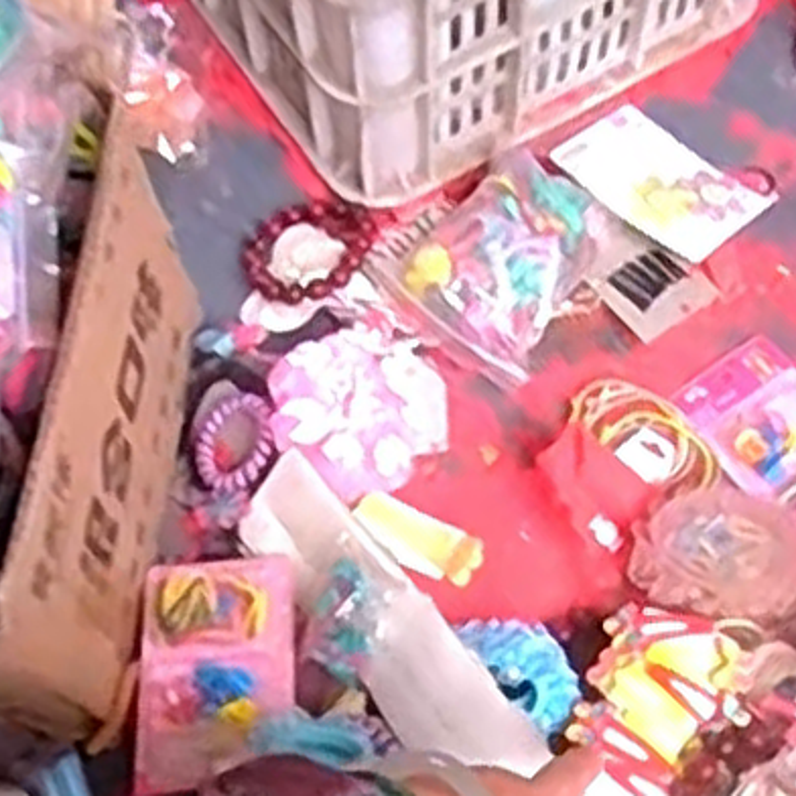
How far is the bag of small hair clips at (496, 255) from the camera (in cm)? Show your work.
Endpoints: (575, 183), (438, 337)
Real size ≈ 12.5 cm
Size in pixels = √((575 - 438)² + (337 - 183)²) = 206 px
Focal length ≈ 1320 px
Depth = focal length · real size / size in pixels = 1320 · 12.5 / 206 = 80.1 cm
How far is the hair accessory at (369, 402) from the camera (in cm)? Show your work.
Endpoints: (271, 417), (448, 417)
Real size ≈ 10.1 cm
Size in pixels = 448 - 271 = 177 px
Depth = focal length · real size / size in pixels = 1320 · 10.1 / 177 = 75.3 cm
